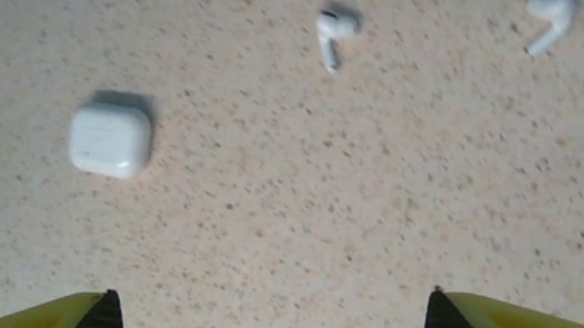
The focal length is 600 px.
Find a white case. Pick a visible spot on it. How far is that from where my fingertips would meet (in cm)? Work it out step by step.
Where the fingertips would meet: pixel (272, 322), depth ≈ 9.3 cm
White case: pixel (111, 139), depth ≈ 37.0 cm
Ahead = object depth − fingertip depth = 37.0 − 9.3 = 27.7 cm
Right of the fingertips ≈ -9.5 cm
Down from the fingertips ≈ -1.0 cm
Total distance = √(ahead² + right² + down²) = √(27.7² + (-9.5)² + (-1.0)²) = 29.3 cm
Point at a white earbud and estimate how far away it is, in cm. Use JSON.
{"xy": [334, 36], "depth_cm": 32.2}
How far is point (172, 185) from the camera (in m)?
0.371
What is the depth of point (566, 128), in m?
0.274
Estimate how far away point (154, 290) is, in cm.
37.0
